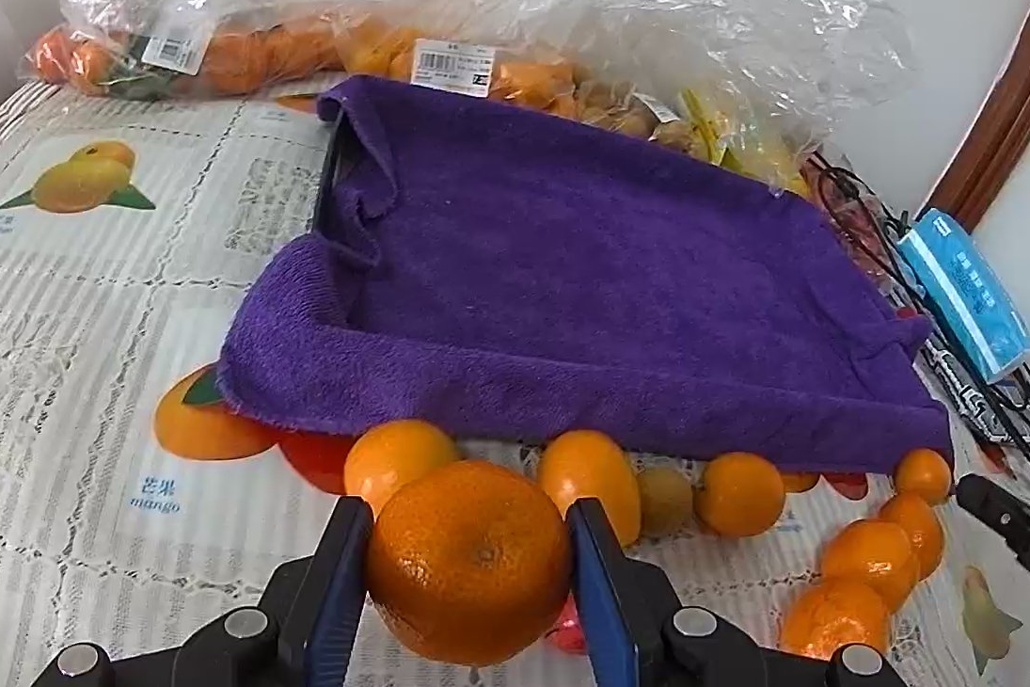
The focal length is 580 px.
> As seen in the photo, which lies farther from the camera: the purple towel or the orange at (469, 551)?
the purple towel
> Compared to 57 mm, is the orange at (469, 551) wider? (yes/no)
no
